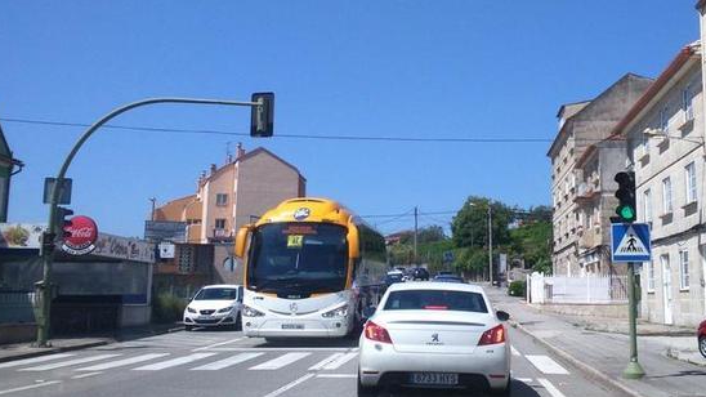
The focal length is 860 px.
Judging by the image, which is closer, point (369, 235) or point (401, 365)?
point (401, 365)

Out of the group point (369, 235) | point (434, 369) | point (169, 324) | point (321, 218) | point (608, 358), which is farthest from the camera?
point (169, 324)

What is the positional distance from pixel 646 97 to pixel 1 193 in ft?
83.4

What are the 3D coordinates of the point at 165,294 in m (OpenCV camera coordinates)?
(-7.51, 3.85, 35.81)

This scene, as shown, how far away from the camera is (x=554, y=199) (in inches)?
2780

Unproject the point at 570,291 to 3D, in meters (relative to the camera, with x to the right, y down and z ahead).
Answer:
(10.97, 4.73, 42.89)

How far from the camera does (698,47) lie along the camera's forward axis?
26845 millimetres

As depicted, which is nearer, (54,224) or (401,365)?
(401,365)

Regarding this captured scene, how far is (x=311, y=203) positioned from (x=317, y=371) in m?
6.95

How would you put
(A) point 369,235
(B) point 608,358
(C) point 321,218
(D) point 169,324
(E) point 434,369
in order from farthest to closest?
(D) point 169,324 → (A) point 369,235 → (C) point 321,218 → (B) point 608,358 → (E) point 434,369

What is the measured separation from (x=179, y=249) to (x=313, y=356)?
100ft

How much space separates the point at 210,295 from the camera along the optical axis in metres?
32.0

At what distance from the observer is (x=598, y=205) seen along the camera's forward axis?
47.0 metres

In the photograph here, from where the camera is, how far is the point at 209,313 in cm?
3038

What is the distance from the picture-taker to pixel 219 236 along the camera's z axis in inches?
3008

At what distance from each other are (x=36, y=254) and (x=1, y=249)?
40.5 inches

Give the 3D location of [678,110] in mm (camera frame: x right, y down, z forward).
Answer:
(11826, -3192, 30229)

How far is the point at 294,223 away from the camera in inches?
825

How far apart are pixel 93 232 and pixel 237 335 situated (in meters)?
5.52

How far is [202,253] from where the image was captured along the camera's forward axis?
163 feet

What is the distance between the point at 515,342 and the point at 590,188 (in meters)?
27.6

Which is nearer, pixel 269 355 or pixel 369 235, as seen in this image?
pixel 269 355

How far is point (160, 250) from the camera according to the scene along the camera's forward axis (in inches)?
1764
